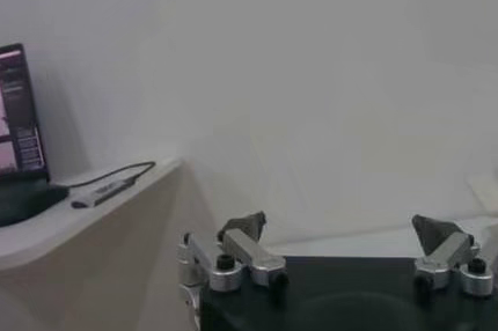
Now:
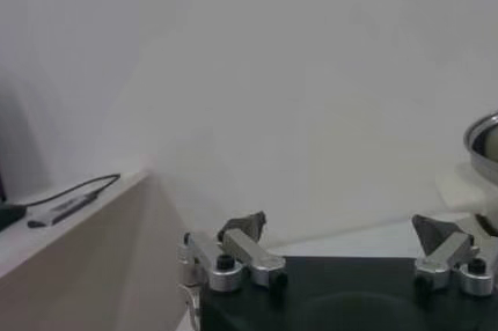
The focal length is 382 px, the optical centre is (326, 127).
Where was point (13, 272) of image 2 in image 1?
[53, 249]
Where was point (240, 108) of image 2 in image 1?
[273, 102]
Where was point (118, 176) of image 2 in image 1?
[154, 164]
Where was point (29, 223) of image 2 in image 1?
[73, 204]
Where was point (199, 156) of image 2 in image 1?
[231, 148]
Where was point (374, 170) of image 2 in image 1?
[404, 170]
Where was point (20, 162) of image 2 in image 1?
[63, 145]
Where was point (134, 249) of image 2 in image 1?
[165, 234]
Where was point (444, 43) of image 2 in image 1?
[481, 45]
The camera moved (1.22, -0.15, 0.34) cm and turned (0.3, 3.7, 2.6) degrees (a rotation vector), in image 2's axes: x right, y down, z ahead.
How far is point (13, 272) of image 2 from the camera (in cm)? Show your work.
Same point in image 1: (53, 249)
Lens distortion: small
Corrected for the turn = (53, 249) rotated by (-0.3, -3.7, -2.6) degrees = (20, 271)
Shift in x = 20 - 13 = 7 px, too small to triangulate
Depth ~ 77.0 cm
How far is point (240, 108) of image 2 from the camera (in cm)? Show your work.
Same point in image 1: (273, 102)
Lens distortion: small
Corrected for the turn = (273, 102) rotated by (-0.3, -3.7, -2.6) degrees = (247, 107)
Shift in x = 247 - 240 = 7 px, too small to triangulate
Depth ~ 68.1 cm
